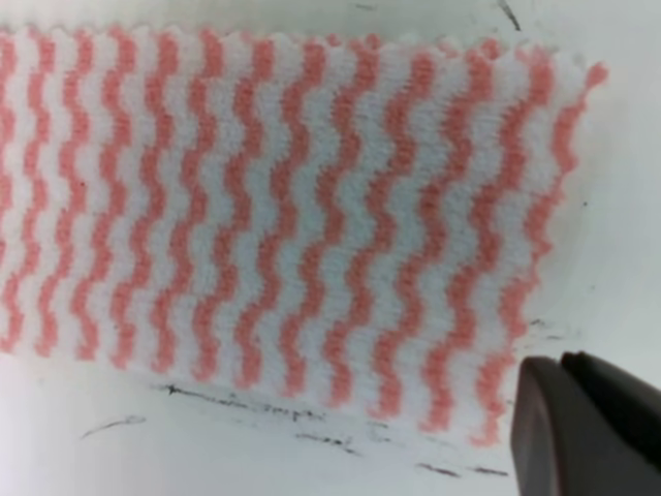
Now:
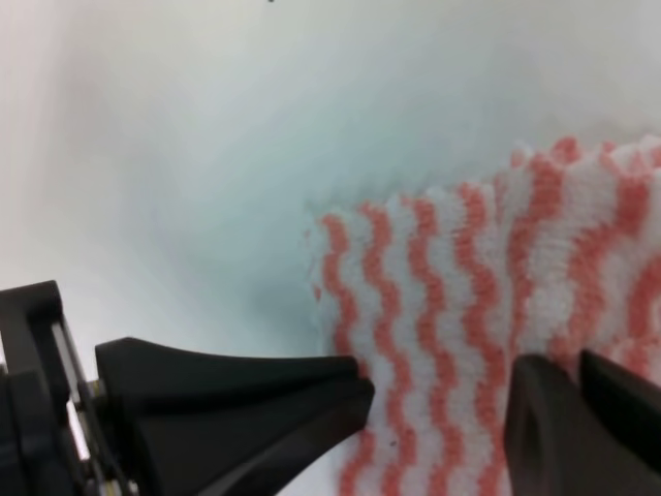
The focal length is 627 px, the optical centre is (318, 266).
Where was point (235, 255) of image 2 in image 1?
out of view
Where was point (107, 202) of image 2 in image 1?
out of view
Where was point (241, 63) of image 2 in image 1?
out of view
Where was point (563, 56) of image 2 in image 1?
out of view
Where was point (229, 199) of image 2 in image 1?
out of view
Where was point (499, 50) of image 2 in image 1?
out of view
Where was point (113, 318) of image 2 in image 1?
out of view
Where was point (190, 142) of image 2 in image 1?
out of view
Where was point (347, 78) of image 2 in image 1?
out of view
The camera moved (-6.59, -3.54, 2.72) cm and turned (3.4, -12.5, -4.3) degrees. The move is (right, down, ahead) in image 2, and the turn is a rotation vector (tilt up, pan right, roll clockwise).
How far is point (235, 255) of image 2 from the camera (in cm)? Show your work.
Match in image 1: out of view, so can't triangulate
Estimated depth ≈ 22.5 cm
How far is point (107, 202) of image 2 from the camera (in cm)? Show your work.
Match in image 1: out of view, so can't triangulate
Estimated depth ≈ 25.9 cm
